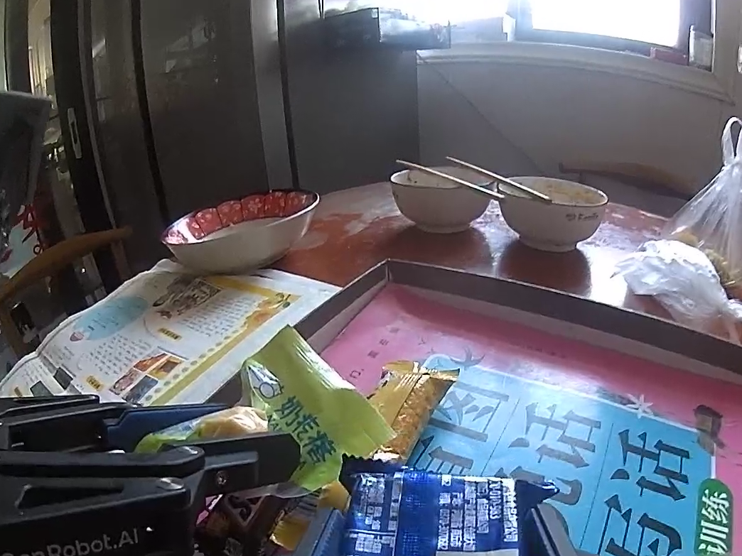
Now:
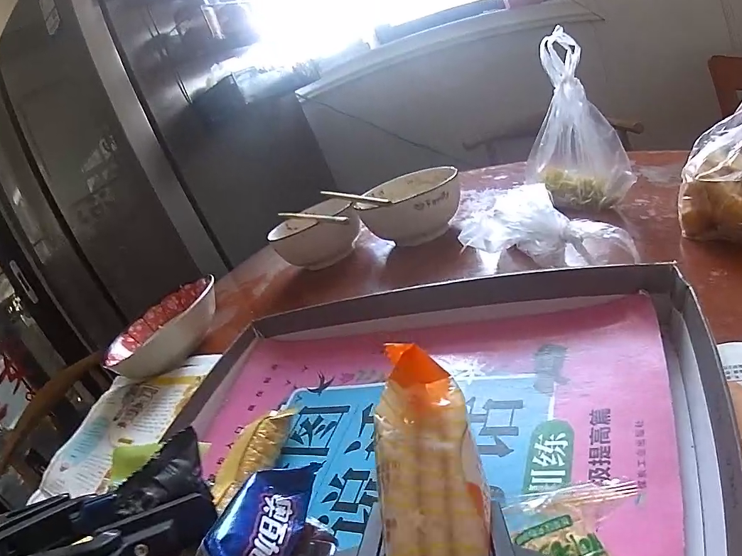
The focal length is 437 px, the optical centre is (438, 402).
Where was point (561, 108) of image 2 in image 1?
[724, 186]
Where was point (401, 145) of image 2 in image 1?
[497, 141]
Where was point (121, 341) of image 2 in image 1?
[186, 224]
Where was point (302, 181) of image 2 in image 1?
[391, 135]
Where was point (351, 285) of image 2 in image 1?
[469, 262]
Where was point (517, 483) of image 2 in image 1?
[690, 529]
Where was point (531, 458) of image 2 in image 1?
[701, 509]
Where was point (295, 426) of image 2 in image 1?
[443, 396]
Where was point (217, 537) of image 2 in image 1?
moved
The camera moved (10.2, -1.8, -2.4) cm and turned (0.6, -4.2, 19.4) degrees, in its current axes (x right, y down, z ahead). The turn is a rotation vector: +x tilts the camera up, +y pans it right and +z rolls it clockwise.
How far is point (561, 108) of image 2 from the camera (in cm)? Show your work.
In image 1: (724, 186)
Lens distortion: too large to triangulate
Depth: about 33.3 cm
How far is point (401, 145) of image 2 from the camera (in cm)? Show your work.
In image 1: (497, 141)
Lens distortion: too large to triangulate
Depth: about 114.5 cm
